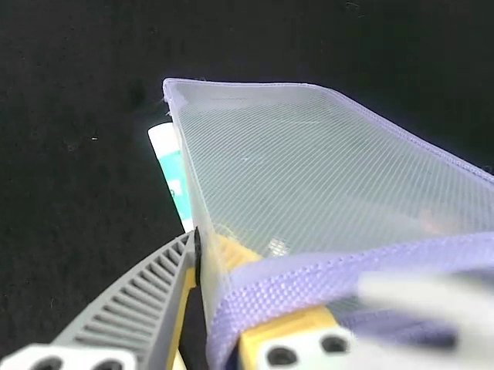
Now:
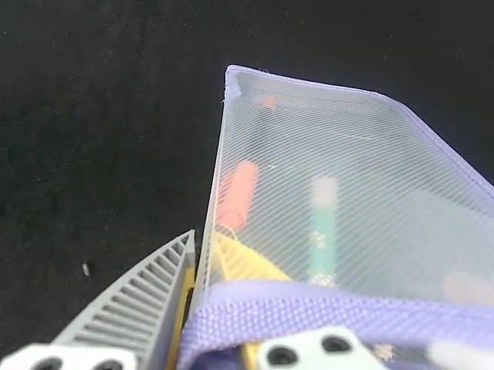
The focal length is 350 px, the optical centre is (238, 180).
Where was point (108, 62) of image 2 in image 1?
out of view
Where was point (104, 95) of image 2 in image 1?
out of view
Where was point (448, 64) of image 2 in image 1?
out of view
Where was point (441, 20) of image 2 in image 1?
out of view
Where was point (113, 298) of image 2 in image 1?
on the gripper
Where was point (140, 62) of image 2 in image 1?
out of view
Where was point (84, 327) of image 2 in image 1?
on the gripper
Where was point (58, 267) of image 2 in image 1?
out of view
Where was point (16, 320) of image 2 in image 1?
out of view
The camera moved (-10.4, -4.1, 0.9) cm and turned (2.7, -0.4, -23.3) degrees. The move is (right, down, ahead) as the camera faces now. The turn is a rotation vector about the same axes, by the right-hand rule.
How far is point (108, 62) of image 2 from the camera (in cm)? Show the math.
Match in image 1: out of view, so can't triangulate
Depth by eye ≈ 24.3 cm
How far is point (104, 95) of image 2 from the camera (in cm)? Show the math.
Match in image 1: out of view, so can't triangulate
Depth by eye ≈ 24.2 cm
